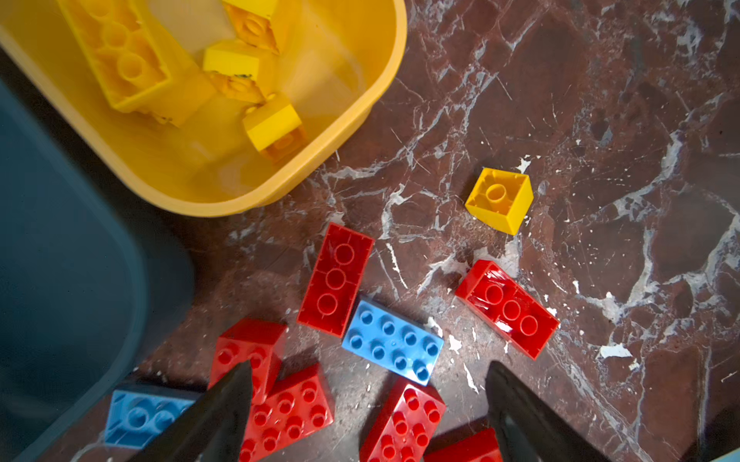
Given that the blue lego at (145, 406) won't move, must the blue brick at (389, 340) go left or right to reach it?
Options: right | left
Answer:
left
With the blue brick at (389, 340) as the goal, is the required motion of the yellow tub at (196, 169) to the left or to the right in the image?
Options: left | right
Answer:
right
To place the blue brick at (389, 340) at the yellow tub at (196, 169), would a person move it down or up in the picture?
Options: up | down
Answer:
up
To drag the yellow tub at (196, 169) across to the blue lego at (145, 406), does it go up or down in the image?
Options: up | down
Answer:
down
